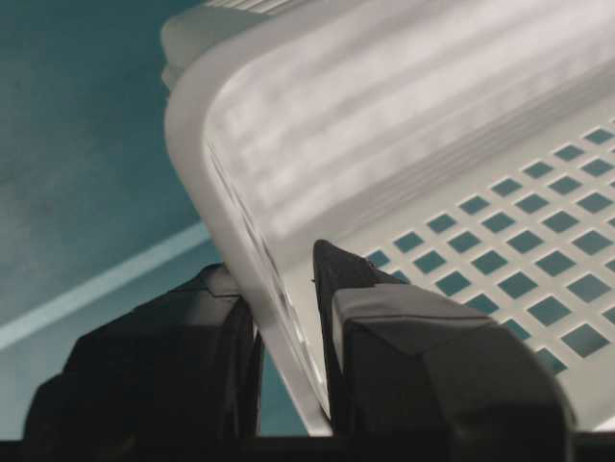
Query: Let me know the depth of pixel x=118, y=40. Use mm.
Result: roughly 344 mm
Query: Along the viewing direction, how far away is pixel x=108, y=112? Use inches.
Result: roughly 14.0 in
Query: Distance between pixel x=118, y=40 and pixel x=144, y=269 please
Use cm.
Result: roughly 14.0 cm
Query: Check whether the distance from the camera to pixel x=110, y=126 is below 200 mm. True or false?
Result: false
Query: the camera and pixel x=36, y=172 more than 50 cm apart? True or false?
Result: false
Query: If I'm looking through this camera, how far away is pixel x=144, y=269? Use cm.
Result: roughly 39.1 cm
